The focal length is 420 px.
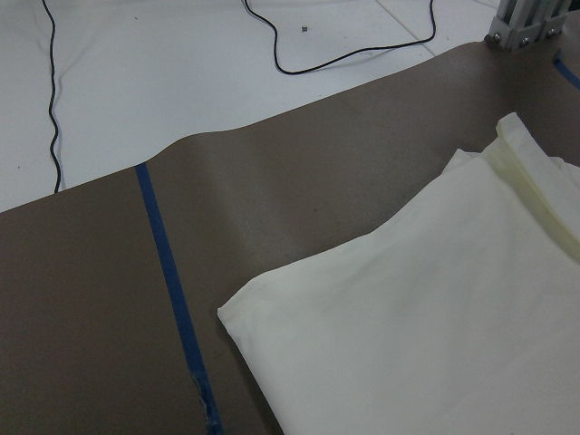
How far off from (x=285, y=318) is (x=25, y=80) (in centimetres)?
60.7

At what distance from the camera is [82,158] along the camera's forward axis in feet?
1.773

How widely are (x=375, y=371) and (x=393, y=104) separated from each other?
24.4 cm

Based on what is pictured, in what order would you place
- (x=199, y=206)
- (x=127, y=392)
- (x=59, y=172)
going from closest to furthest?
(x=127, y=392)
(x=199, y=206)
(x=59, y=172)

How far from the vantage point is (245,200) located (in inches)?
13.58

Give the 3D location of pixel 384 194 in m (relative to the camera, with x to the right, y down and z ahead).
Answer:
(0.075, -0.020, 0.336)

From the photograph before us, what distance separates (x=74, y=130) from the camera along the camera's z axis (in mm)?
571

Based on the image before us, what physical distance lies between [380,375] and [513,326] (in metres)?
0.092

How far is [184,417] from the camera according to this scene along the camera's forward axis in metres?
0.256

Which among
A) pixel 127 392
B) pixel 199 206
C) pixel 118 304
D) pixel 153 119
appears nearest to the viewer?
pixel 127 392

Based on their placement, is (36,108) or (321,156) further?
(36,108)

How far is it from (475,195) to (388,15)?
1.466 ft

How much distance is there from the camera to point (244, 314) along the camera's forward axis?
290 millimetres

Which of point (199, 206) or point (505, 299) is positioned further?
point (199, 206)

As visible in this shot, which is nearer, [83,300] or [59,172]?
[83,300]

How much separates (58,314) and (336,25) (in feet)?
1.851

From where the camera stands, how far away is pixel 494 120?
1.214 feet

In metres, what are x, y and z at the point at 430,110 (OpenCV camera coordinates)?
(0.128, -0.100, 0.384)

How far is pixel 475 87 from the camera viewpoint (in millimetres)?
395

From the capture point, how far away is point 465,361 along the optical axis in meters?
0.259

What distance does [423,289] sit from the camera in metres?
0.288

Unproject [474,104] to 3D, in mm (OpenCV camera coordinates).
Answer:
(167, -105, 383)

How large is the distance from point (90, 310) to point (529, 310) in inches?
11.81
